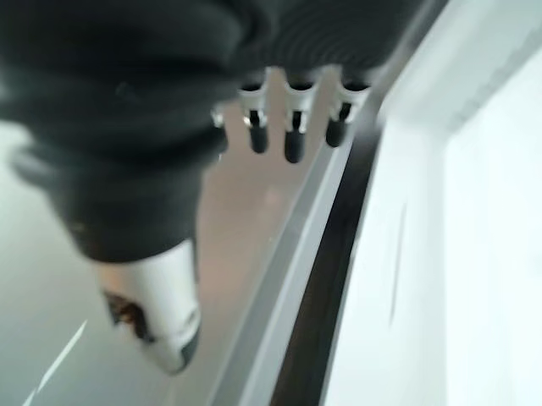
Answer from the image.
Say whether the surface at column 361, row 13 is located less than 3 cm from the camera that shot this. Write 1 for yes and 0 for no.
0
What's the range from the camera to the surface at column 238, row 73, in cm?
~6.6 cm.
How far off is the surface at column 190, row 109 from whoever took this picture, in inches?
~2.4 in.
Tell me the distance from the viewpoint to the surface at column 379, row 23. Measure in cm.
~6.9 cm.
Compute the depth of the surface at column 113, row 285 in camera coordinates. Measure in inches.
~4.1 in.
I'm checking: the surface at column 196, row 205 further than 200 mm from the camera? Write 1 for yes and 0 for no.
0
